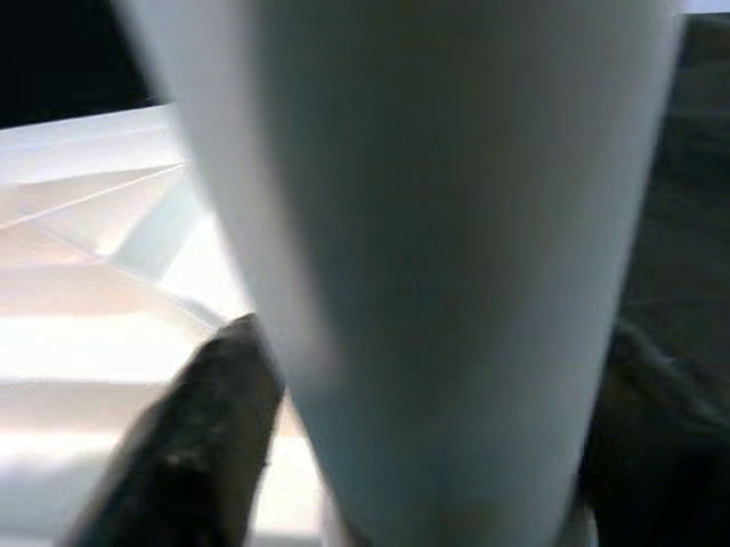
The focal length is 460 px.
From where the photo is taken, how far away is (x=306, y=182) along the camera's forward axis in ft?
0.154

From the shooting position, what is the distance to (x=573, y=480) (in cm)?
6.5

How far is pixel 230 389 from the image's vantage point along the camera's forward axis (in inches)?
2.61

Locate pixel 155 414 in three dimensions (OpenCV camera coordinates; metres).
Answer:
(-0.028, 0.020, 0.062)

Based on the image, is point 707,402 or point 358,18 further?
point 707,402

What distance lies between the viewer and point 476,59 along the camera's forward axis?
3.9 cm

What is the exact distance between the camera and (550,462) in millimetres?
60

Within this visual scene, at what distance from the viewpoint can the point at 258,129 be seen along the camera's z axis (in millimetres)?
47

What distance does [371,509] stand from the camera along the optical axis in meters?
0.063

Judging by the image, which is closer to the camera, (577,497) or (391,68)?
(391,68)

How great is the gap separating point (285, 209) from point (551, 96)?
2.9 centimetres

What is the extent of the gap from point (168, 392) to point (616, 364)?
0.063 meters

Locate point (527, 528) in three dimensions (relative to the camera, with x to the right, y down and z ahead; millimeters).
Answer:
(22, 35, 63)

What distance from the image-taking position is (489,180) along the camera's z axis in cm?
4.4

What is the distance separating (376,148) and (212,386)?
42 millimetres

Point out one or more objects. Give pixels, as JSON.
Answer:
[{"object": "leg", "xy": [456, 286]}]

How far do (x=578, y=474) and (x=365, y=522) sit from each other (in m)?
0.031
